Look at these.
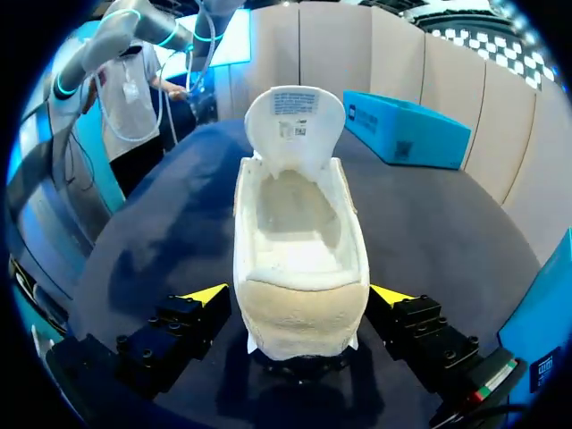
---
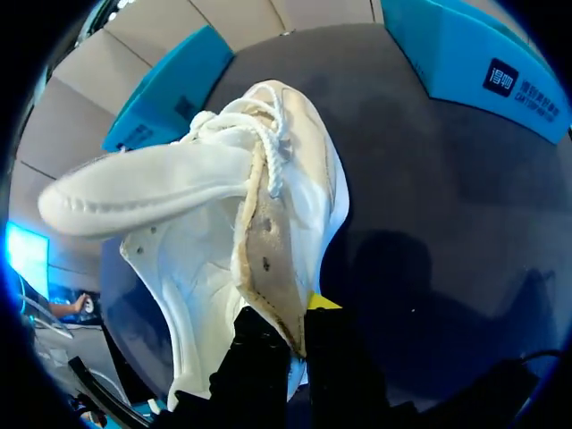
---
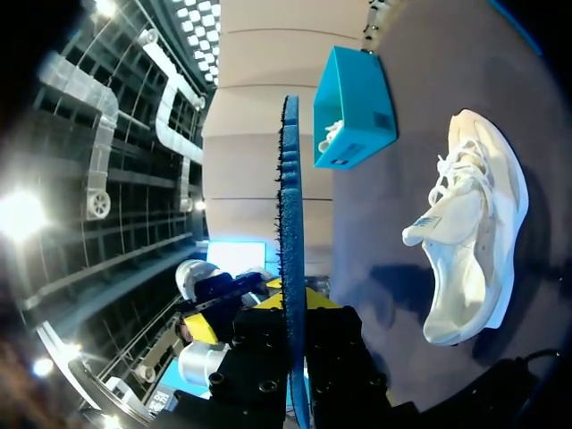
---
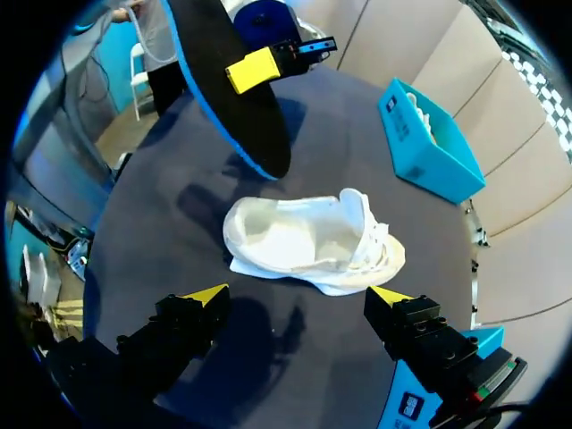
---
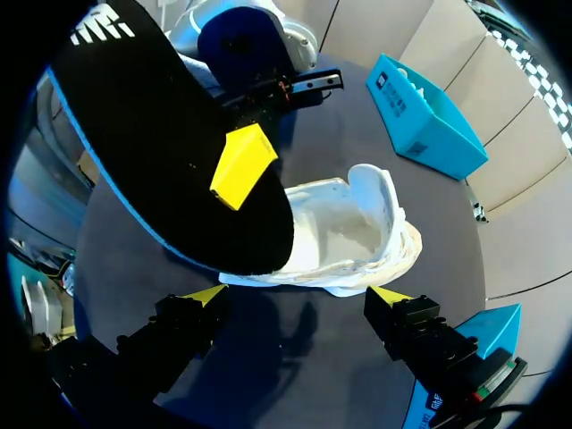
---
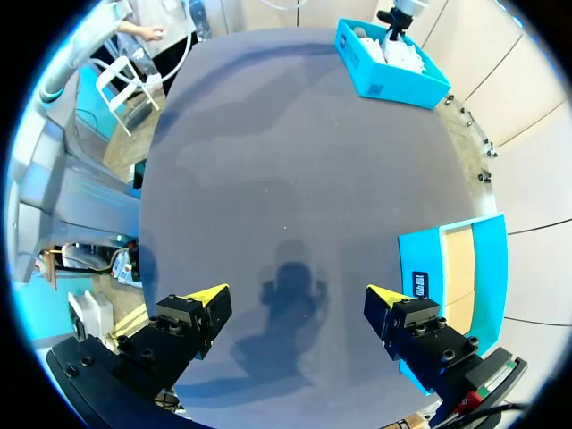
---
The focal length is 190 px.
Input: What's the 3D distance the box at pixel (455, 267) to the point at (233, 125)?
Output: 27.7in
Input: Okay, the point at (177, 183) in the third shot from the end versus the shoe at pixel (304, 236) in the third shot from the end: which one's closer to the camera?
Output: The shoe at pixel (304, 236) in the third shot from the end
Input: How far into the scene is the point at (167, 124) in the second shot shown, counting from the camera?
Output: 10.4in
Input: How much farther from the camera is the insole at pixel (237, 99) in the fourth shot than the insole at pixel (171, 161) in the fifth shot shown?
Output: 1.6in
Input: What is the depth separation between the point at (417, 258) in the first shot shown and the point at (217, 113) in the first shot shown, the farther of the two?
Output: 61.5in
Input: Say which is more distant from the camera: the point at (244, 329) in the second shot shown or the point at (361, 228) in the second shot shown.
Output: The point at (361, 228) in the second shot shown
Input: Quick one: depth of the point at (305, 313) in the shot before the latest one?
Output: 8.7in
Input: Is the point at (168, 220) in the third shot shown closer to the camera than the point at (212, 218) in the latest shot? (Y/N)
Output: N
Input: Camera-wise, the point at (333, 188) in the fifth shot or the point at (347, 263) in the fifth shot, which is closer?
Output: The point at (347, 263) in the fifth shot
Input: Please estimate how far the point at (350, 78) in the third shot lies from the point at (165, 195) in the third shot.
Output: 299.9in
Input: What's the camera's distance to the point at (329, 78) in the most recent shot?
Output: 18.1in
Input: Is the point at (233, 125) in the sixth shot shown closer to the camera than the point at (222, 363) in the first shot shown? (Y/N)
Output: N
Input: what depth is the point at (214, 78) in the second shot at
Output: 12.6in
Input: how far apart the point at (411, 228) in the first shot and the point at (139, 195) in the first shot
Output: 21.6in
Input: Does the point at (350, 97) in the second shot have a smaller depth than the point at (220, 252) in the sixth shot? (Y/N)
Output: Y
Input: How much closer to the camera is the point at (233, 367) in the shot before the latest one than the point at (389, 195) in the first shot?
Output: 4.9in
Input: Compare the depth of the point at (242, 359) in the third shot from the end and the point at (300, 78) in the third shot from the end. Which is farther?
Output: The point at (300, 78) in the third shot from the end
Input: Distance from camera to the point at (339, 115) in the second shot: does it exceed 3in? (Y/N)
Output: Y
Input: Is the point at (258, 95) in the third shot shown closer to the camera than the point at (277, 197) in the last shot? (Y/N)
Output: N
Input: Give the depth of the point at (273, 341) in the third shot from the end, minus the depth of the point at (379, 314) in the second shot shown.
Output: 3.8in
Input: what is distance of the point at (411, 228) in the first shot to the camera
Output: 9.4in
